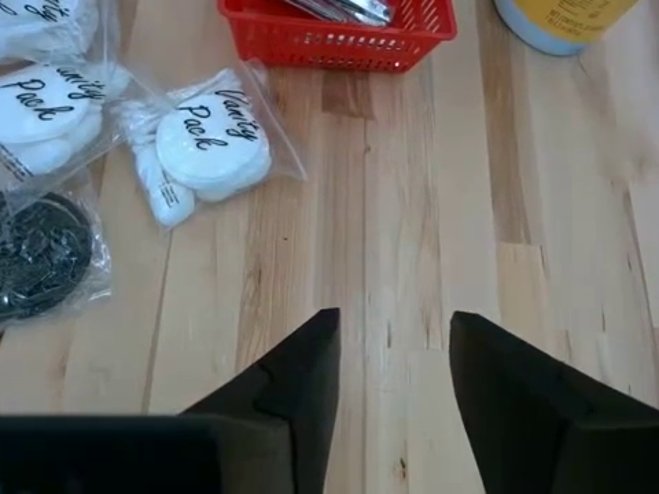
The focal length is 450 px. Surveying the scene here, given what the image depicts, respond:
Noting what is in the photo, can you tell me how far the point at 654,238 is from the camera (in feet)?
1.145

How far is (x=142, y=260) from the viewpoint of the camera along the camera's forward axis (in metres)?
0.266

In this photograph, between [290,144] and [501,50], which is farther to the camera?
[501,50]

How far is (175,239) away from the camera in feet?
0.897

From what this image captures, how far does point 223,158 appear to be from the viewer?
0.867 ft

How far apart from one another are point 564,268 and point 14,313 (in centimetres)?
35.1

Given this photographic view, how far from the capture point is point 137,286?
262 mm

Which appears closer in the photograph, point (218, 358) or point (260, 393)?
point (260, 393)

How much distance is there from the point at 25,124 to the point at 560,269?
13.90 inches

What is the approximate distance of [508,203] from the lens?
32.9cm

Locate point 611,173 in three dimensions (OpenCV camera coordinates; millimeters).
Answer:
(236, -62, 359)

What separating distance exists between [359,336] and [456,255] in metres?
0.092

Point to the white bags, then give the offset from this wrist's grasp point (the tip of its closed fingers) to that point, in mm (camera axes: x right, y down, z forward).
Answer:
[195,137], offset (-95, -83, 157)

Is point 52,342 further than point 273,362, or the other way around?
point 52,342

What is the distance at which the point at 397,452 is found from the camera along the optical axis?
0.264 metres

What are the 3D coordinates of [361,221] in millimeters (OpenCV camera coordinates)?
(22, -17, 301)

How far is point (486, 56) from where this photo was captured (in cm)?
36.7

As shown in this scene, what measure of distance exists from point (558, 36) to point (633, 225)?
0.170 m
